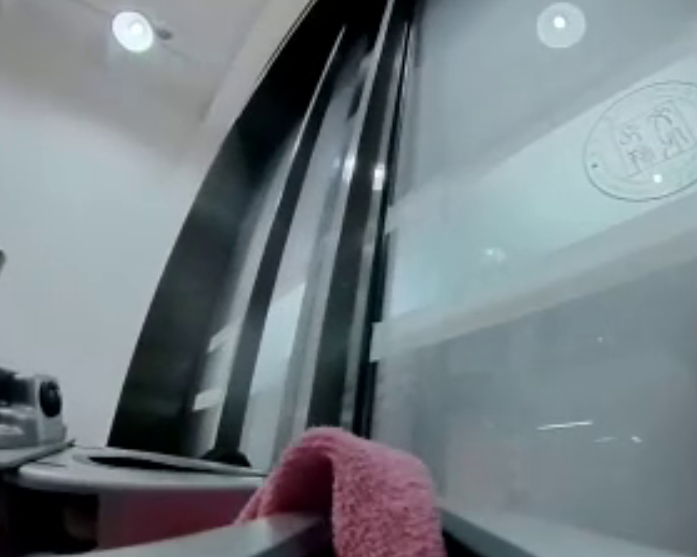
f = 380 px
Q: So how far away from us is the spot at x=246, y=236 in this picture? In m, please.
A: 1.372
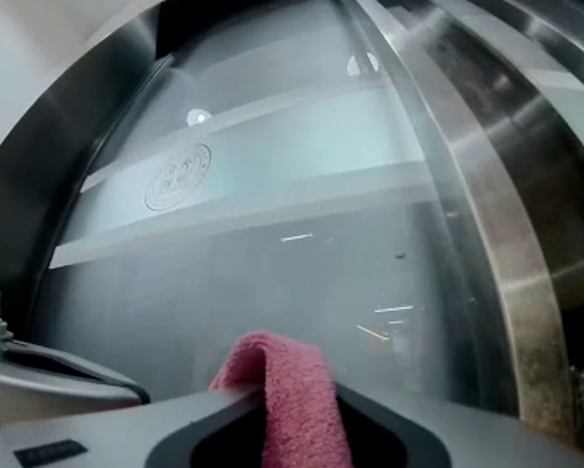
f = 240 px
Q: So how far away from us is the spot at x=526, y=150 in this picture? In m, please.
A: 0.187
